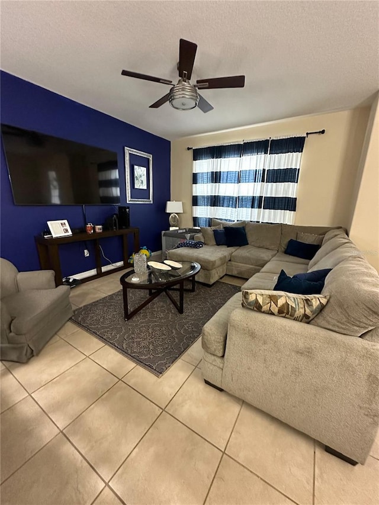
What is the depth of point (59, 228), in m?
2.752
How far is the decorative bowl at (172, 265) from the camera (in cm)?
248.6
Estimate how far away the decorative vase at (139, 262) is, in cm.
230.5
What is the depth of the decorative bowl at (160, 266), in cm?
235.8
